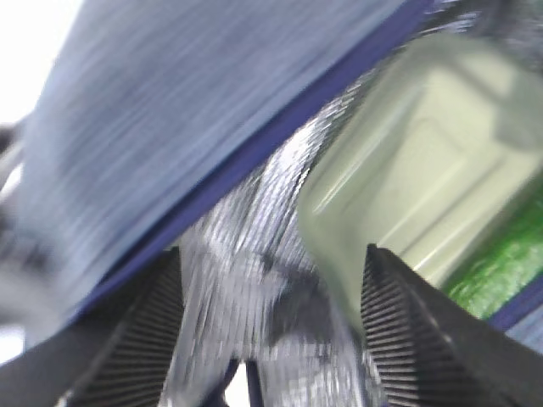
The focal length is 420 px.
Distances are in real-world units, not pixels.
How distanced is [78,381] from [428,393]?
6.0 cm

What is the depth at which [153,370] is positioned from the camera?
9.6cm

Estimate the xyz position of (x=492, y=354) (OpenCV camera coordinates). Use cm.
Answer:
(3.6, 2.7, 6.9)

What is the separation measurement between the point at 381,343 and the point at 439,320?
2.8 centimetres

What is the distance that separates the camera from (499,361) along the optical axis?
0.067 meters

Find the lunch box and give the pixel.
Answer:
[424, 170]

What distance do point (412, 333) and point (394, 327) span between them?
1.1cm

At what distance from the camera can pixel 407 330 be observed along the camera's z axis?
0.286 ft

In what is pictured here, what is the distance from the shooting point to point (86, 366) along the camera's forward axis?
66 millimetres

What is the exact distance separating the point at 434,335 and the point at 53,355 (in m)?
0.066

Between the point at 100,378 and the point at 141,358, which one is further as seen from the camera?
the point at 141,358

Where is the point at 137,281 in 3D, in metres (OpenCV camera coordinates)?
(-0.031, 0.021, 0.095)

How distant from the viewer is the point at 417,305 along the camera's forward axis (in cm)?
8.6

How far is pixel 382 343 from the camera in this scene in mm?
104

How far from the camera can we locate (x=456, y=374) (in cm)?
6.5

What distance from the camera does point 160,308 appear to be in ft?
0.330
